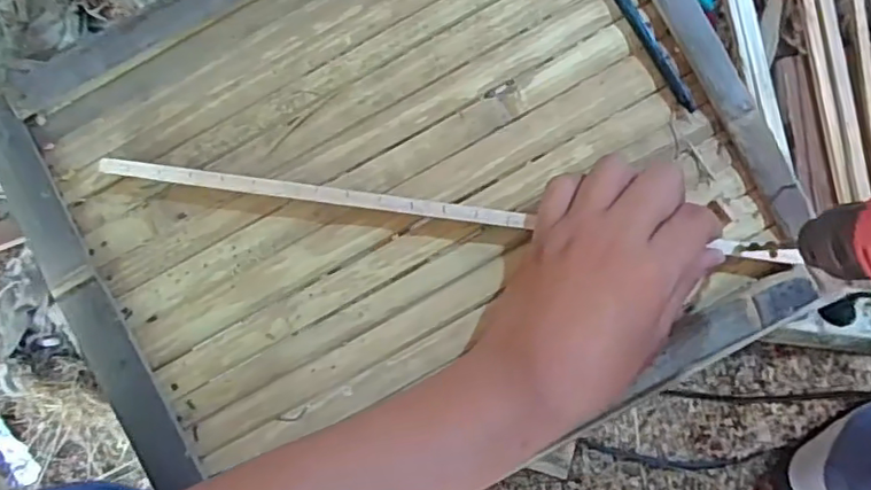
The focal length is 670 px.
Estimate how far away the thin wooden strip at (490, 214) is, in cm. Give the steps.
Endpoints: (97, 165), (800, 258)
Actual size: about 39.4 cm
Apparent size = sqrt((800 - 97)^2 + (258 - 165)^2) = 709 px
Distance = focal length * actual size / apparent size = 670 * 39.4 / 709 = 37.2 cm
